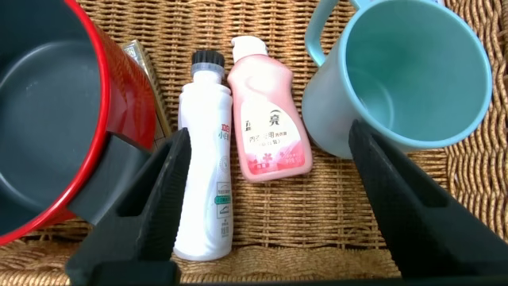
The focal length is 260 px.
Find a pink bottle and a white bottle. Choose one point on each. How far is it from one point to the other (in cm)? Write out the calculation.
Pink bottle: pixel (266, 119), depth ≈ 18.4 cm
White bottle: pixel (205, 167), depth ≈ 17.9 cm
Offset in the image plane ≈ 5.4 cm
Depth offset = 18.4 - 17.9 = 0.5 cm
Total distance = √(offset in the image plane² + depth offset²) = √(5.4² + 0.5²) = 5.4 cm
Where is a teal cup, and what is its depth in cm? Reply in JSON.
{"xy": [397, 75], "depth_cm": 17.8}
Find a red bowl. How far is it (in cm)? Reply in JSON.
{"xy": [55, 119], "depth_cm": 17.3}
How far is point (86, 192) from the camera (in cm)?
11.9
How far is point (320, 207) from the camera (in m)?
0.21
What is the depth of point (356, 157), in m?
0.11
